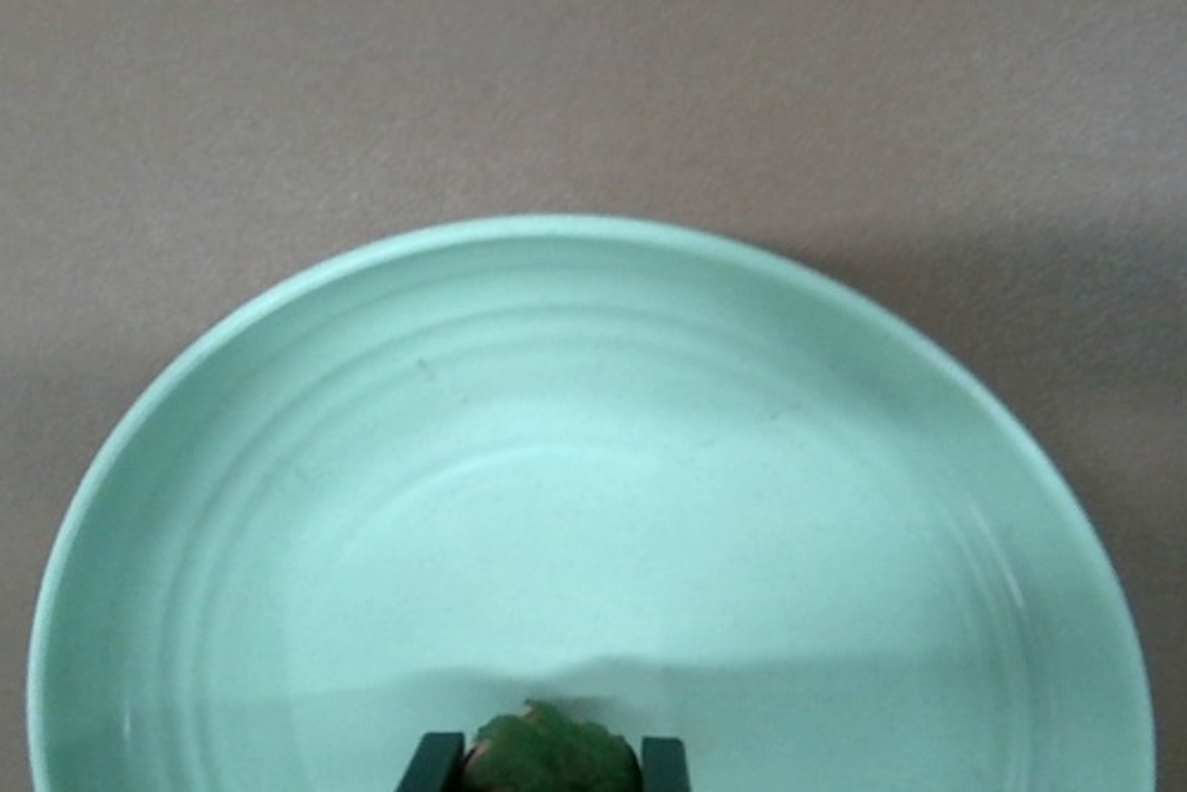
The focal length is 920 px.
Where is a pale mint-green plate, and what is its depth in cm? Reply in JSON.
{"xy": [625, 469], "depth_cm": 17.0}
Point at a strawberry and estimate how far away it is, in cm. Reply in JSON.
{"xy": [549, 786], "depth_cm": 14.3}
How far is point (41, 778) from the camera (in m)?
0.169
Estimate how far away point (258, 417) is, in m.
0.166
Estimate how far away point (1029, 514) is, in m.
0.147
